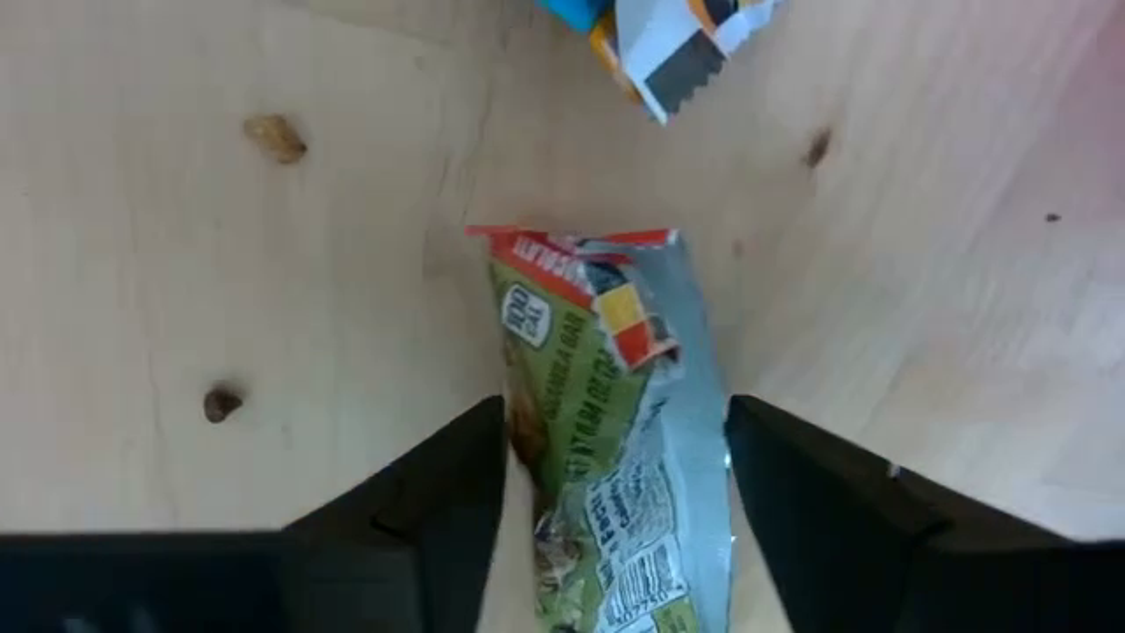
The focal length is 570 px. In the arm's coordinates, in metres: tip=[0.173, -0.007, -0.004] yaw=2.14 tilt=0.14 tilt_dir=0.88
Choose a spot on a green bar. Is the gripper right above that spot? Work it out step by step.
Green bar: pixel (605, 438)
Going straight down, the gripper lands at: (619, 417)
Gap right in the picture ≈ -0.005 m
Gap up in the picture ≈ 0.010 m, after correcting for the viewing angle (in raw pixels, the point is below the landing spot)
Picture right, in the arm's axes = (cos(yaw), sin(yaw)) = (cos(2.14), sin(2.14)) = (-0.539, 0.842)
Picture up, in the arm's axes = (-sin(yaw), cos(yaw)) = (-0.842, -0.539)
Move = gap right · picture right + gap up · picture up = -0.005 · (-0.539, 0.842) + 0.010 · (-0.842, -0.539) = (-0.006, -0.010) m
Target = tip + move = (0.173, -0.007) + (-0.006, -0.010) = (0.167, -0.017) m
Length of the move = √((-0.006)² + (-0.010)²) = 0.012 m
Lined up (within 0.02 m)? 0.012 < 0.02, so yes
